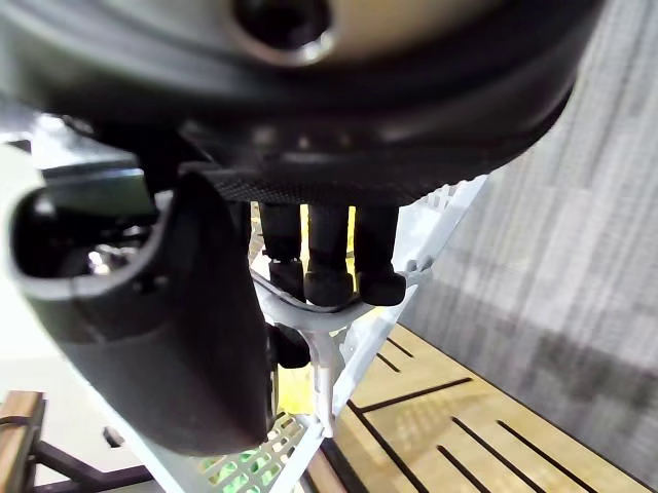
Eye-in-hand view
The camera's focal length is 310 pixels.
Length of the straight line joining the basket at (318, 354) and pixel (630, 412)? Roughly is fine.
Approximately 83 centimetres

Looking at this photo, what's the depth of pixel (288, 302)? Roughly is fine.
Approximately 12 centimetres

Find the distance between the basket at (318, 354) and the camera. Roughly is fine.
Approximately 14 centimetres

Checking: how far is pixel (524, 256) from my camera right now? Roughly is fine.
Approximately 82 centimetres

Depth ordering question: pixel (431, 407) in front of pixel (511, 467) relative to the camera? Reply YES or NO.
NO

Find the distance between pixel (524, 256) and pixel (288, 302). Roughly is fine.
Approximately 87 centimetres

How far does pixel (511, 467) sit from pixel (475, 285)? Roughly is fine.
Approximately 55 centimetres

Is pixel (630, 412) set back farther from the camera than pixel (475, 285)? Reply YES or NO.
NO

